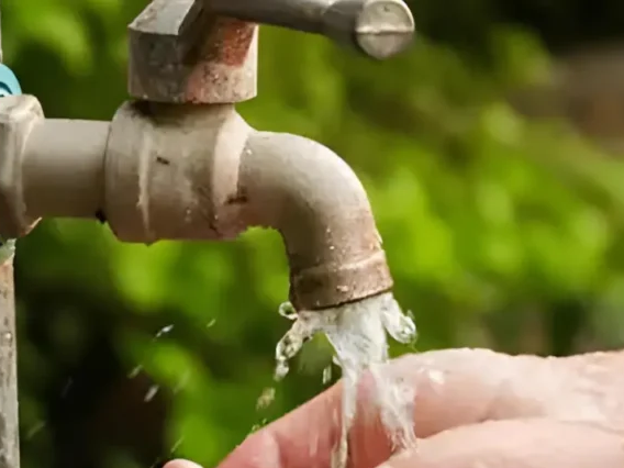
The distance between the camera and the pipe fitting comes out to 0.523 m.
